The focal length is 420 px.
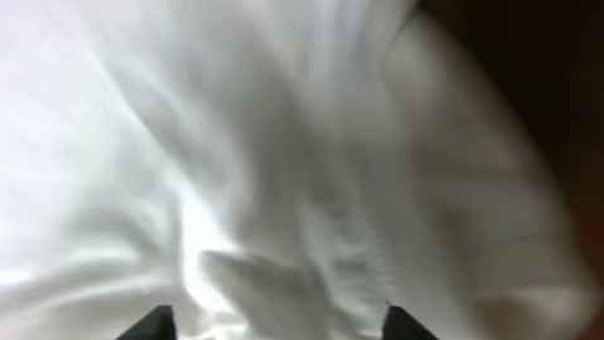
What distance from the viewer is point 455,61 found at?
0.151 m

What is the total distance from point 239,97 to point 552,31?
0.113 meters

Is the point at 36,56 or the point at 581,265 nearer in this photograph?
the point at 36,56

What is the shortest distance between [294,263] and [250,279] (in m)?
0.017

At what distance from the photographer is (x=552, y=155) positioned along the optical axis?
15.7 centimetres

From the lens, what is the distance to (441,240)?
0.516 ft

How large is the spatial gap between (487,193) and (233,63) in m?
0.104

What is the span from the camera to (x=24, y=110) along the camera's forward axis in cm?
14.3

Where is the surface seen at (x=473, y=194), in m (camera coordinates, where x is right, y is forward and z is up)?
(0.063, 0.156, -0.009)

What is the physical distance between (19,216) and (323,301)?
0.385 ft

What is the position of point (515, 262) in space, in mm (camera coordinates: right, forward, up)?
(81, 160, -35)

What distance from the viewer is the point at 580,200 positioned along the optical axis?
0.524 feet

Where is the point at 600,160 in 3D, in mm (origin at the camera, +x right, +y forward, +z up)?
(111, 159, 3)

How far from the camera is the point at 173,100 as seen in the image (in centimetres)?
14.6

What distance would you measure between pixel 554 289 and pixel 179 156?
0.151 metres

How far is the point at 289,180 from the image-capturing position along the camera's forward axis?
151 millimetres

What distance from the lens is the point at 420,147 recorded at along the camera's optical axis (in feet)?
0.503

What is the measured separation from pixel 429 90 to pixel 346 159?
1.51 inches

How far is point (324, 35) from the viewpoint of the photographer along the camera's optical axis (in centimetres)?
14.8
